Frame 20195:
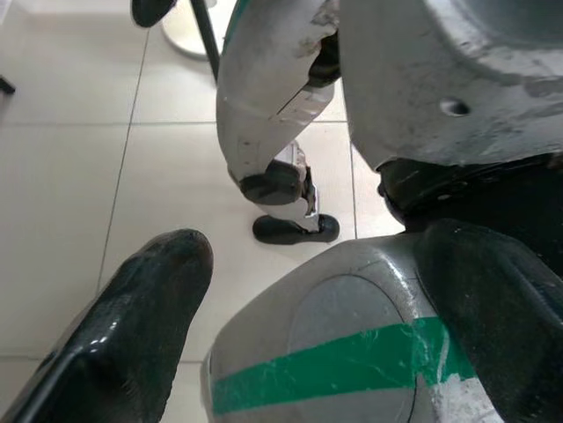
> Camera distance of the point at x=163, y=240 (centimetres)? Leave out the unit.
8.7
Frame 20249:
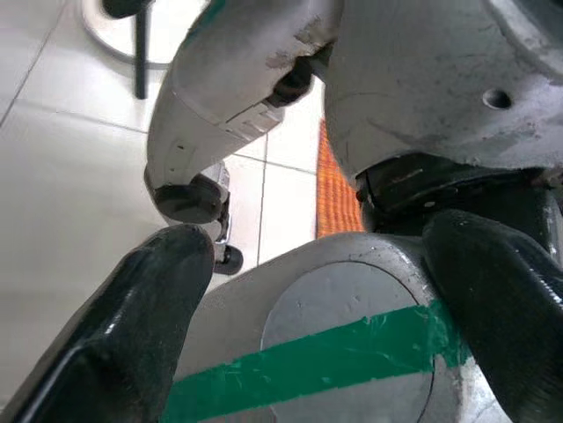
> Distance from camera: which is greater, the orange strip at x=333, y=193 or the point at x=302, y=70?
orange strip at x=333, y=193
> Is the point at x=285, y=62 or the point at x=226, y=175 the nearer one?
point at x=285, y=62
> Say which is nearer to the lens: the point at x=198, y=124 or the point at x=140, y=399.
point at x=140, y=399
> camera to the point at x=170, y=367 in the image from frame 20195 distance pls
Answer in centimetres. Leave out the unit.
7.6
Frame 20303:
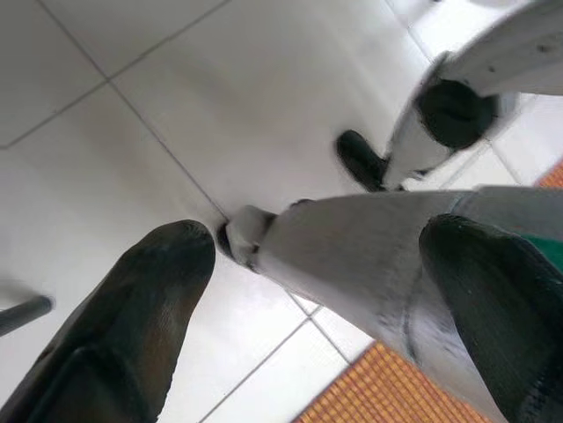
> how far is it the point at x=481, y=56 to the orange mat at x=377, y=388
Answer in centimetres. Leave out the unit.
63.4
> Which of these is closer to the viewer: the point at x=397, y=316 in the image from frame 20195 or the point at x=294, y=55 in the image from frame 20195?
point at x=397, y=316 in the image from frame 20195
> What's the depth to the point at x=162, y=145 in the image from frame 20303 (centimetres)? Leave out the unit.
60.5
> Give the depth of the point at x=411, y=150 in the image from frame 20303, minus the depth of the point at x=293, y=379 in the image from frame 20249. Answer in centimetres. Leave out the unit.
37.8
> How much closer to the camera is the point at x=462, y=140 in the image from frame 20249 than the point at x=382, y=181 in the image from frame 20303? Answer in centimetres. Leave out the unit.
55.1
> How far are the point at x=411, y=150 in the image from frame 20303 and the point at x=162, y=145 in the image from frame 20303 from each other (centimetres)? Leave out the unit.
39.8
